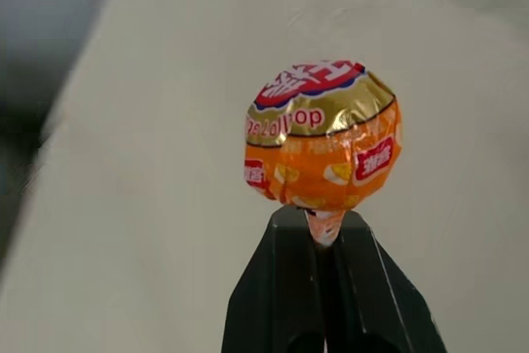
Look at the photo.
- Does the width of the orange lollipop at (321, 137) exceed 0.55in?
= yes
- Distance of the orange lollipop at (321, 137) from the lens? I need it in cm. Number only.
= 6.5
